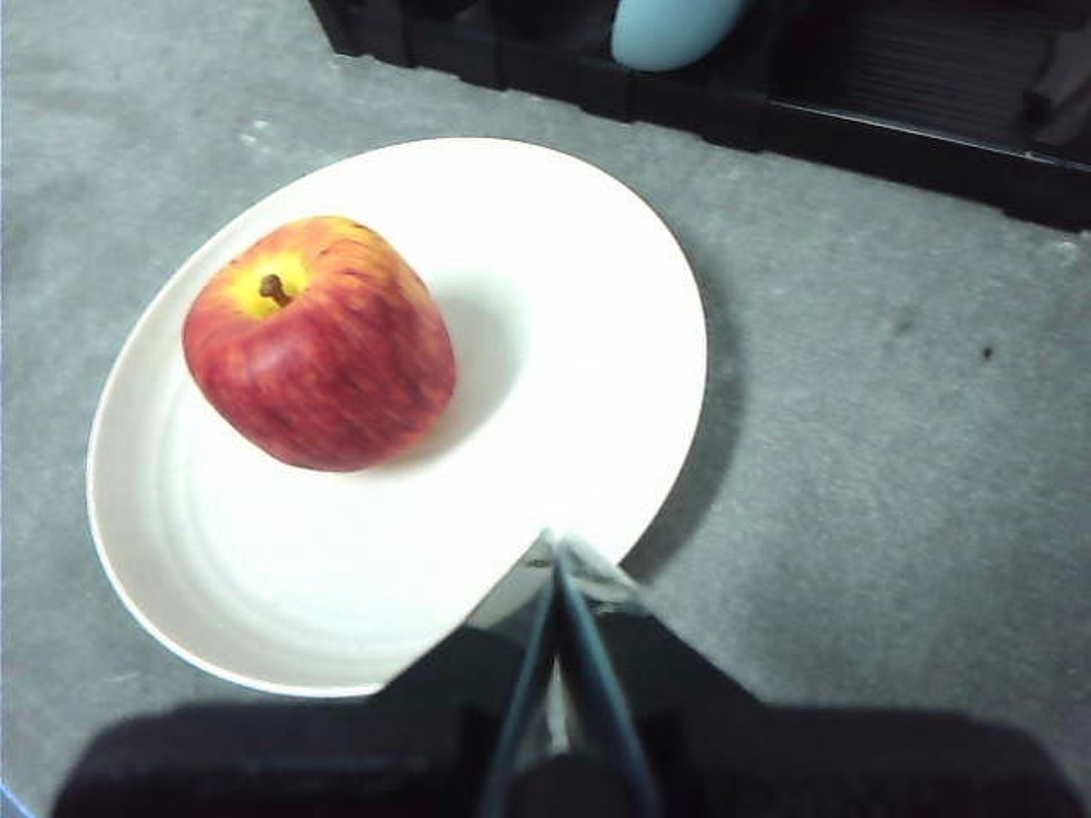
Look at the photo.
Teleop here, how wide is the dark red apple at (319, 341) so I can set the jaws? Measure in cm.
6.8 cm.
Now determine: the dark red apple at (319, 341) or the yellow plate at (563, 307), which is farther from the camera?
The yellow plate.
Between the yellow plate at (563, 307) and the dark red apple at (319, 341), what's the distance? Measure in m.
0.095 m.
